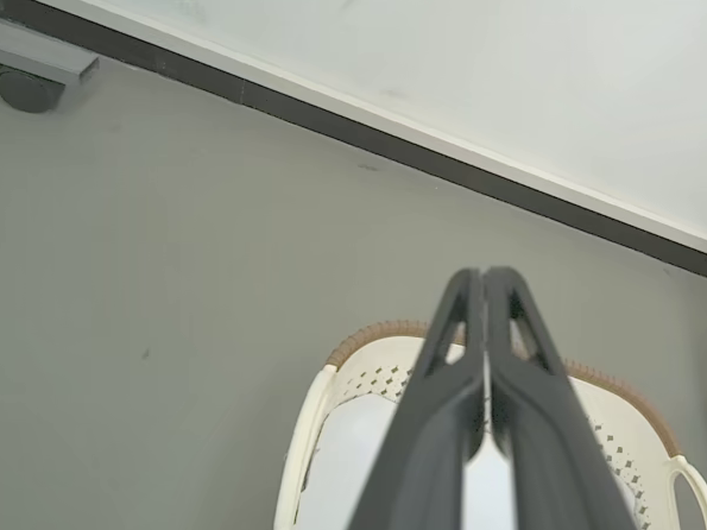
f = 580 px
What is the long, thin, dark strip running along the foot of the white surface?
A baseboard.

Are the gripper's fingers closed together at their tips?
Yes, they are.

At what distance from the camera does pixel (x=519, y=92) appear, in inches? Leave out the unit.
27.2

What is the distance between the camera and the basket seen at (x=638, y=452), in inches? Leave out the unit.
18.2

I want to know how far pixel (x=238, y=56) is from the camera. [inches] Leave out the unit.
29.8

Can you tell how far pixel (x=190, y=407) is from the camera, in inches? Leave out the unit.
21.3

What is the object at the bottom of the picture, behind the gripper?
It is a basket with a brown rim.

